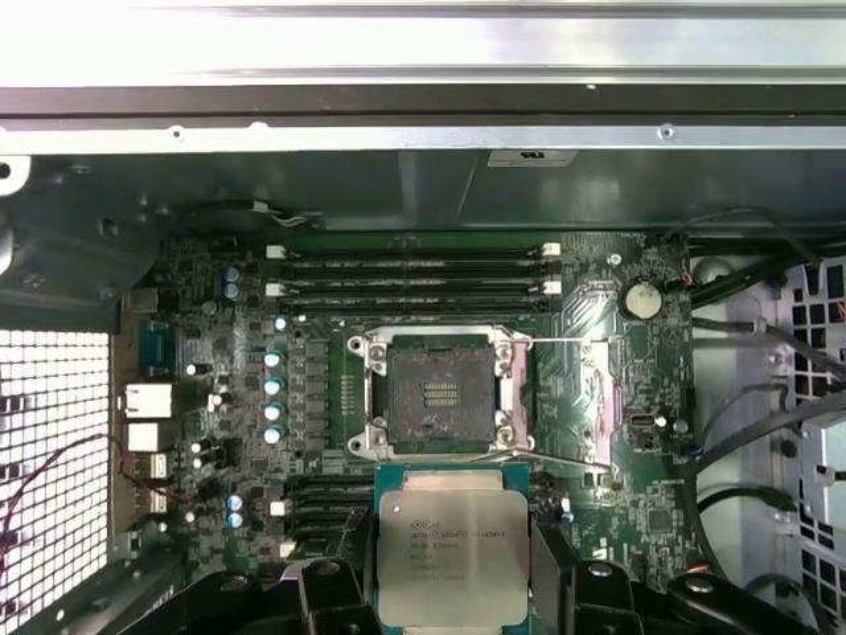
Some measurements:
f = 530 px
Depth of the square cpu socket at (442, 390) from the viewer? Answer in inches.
11.4 in
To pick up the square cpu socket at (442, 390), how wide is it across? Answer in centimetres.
5.8 cm
